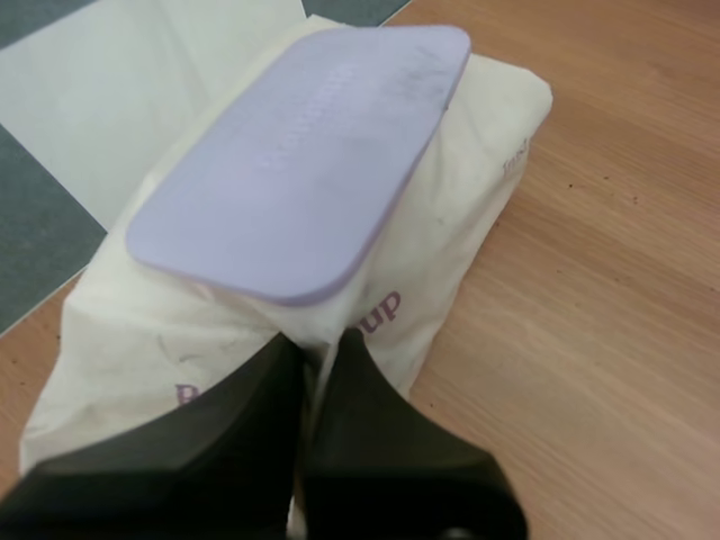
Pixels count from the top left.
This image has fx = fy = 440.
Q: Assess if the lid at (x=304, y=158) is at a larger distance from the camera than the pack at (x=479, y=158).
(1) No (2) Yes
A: (1) No
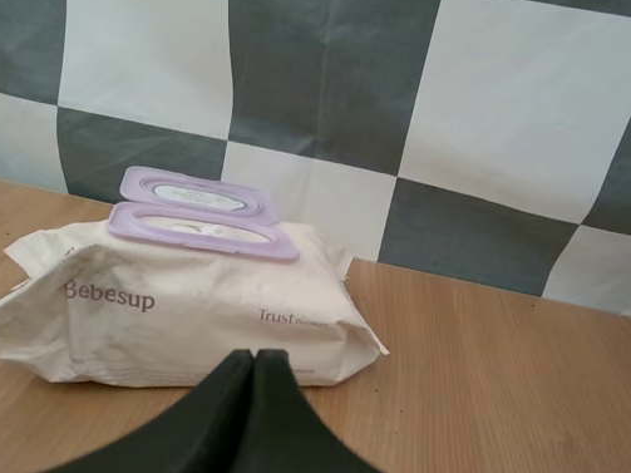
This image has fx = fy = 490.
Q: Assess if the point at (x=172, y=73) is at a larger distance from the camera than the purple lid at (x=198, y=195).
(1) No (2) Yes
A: (2) Yes
